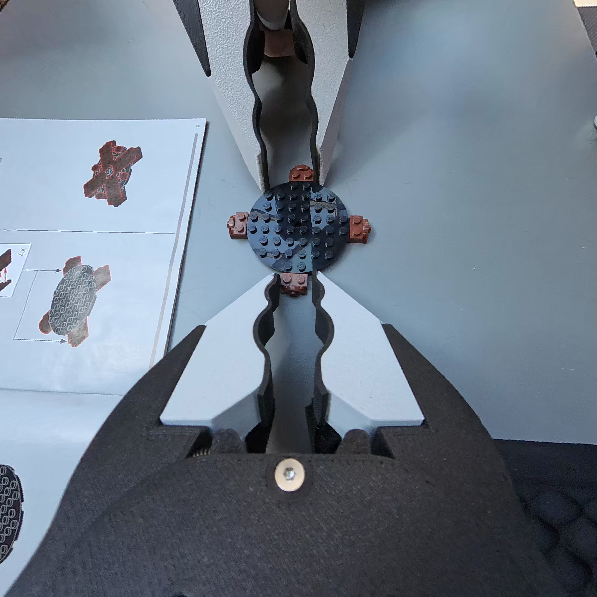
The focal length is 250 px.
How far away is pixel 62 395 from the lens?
0.469 feet

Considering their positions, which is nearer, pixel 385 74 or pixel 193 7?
pixel 193 7

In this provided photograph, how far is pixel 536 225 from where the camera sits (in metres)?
0.16

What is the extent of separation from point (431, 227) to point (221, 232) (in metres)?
0.13

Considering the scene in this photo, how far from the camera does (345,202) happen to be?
0.17m

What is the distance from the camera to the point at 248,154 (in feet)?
0.50

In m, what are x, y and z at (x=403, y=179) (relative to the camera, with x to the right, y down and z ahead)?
(0.071, -0.080, 0.170)

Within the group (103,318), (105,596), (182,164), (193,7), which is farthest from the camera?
(182,164)

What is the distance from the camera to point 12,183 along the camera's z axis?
0.602 feet

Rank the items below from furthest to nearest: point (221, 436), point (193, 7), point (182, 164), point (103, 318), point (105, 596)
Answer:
point (182, 164) > point (103, 318) > point (193, 7) > point (221, 436) > point (105, 596)

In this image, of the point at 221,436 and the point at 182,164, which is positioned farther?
the point at 182,164

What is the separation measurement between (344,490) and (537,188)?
21.4cm

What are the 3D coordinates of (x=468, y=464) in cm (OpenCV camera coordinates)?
(3.7, 3.6, 5.5)

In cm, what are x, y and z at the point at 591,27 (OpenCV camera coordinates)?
(24.0, -22.2, 20.7)

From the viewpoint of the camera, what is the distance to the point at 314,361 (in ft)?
0.47

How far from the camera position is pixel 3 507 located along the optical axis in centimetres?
12.2

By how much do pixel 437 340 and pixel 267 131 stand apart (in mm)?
183

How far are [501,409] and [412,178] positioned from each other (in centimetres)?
14.6

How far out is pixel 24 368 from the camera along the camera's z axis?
148mm

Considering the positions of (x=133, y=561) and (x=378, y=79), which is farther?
(x=378, y=79)

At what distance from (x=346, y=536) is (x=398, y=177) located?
0.609 feet

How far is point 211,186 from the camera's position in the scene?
0.578 ft

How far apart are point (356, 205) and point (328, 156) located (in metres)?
0.04
